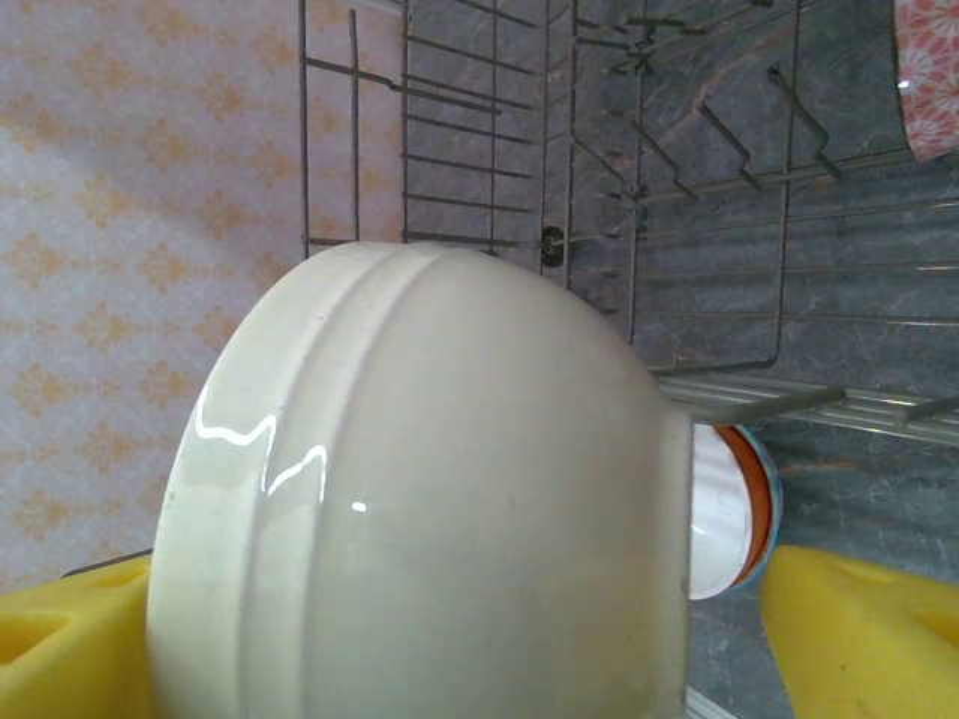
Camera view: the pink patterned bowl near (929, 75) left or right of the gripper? right
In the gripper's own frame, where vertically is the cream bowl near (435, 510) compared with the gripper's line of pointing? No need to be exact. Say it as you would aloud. up one inch
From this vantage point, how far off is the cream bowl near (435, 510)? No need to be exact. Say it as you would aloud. three inches
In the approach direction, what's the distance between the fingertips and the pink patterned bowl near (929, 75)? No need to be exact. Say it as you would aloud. six inches
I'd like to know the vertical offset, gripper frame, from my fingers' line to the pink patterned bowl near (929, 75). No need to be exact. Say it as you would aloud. up three inches
